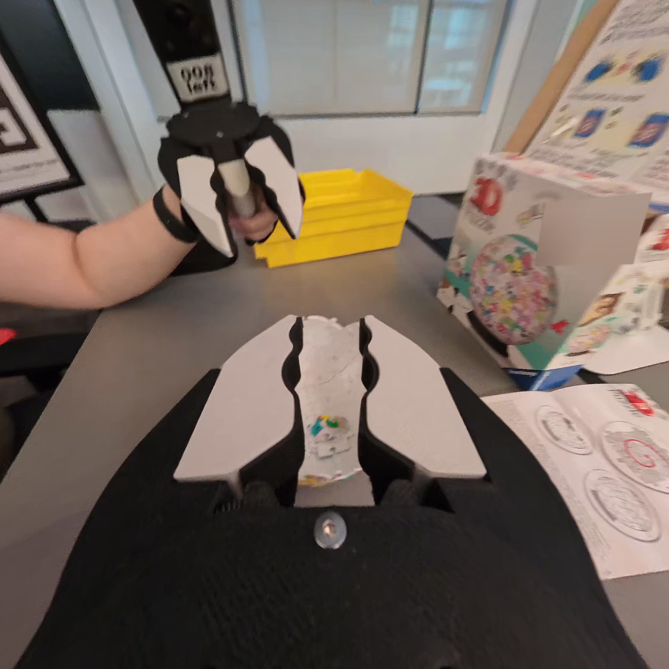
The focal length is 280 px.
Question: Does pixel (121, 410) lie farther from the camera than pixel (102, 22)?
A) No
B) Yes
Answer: A) No

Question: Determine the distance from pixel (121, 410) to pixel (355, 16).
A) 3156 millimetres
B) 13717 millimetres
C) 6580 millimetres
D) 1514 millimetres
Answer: A) 3156 millimetres

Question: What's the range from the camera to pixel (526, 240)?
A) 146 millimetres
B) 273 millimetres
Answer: B) 273 millimetres

